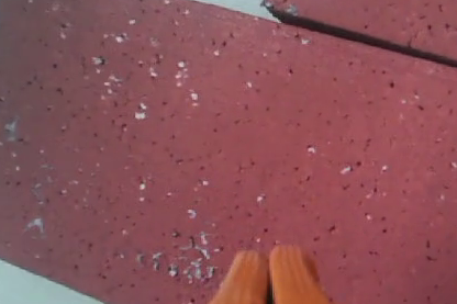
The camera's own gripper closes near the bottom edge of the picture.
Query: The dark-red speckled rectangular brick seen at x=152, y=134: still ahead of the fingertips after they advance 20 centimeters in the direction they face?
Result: no
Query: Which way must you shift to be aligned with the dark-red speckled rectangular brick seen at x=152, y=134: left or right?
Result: left
